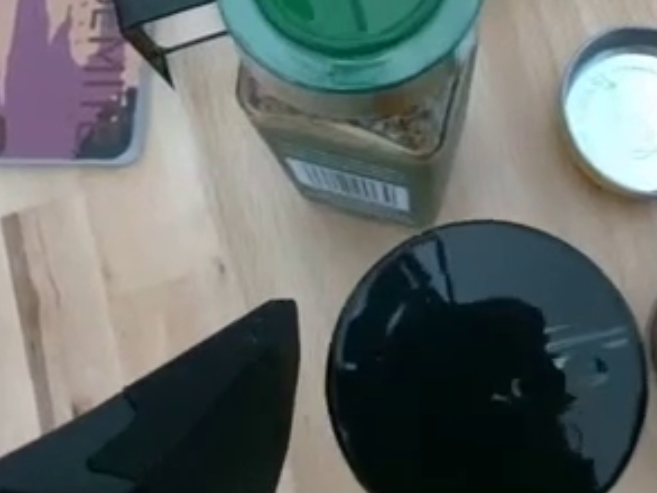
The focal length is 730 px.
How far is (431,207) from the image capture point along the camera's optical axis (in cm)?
19.0

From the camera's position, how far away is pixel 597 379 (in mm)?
96

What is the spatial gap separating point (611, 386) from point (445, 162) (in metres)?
0.078

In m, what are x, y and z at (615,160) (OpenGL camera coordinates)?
(0.084, 0.025, -0.203)

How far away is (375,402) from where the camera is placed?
10.3 centimetres

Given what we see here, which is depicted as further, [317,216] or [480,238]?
[317,216]

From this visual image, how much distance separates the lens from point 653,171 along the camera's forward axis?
202 mm

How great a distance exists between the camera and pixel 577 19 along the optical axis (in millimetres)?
219

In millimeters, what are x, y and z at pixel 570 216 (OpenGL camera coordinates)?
(72, 9, -208)

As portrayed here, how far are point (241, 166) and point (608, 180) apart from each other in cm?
10.9

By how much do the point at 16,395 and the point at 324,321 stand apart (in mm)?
225

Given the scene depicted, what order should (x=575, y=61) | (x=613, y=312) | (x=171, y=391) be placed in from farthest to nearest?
1. (x=575, y=61)
2. (x=613, y=312)
3. (x=171, y=391)

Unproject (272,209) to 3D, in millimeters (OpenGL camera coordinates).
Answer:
(-16, 11, -221)

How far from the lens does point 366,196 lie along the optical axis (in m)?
0.182

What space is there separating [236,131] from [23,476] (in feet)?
0.568

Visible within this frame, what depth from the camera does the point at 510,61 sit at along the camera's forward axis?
21.9 cm

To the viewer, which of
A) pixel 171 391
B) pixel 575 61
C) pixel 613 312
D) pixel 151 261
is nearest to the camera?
pixel 171 391

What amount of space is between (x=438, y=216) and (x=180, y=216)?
0.198m

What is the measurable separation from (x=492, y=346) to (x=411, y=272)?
0.016 meters

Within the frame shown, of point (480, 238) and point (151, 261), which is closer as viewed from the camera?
point (480, 238)

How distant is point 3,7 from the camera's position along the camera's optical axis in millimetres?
408

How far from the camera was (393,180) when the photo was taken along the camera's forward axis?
159 mm

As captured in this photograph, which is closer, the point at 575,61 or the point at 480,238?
the point at 480,238
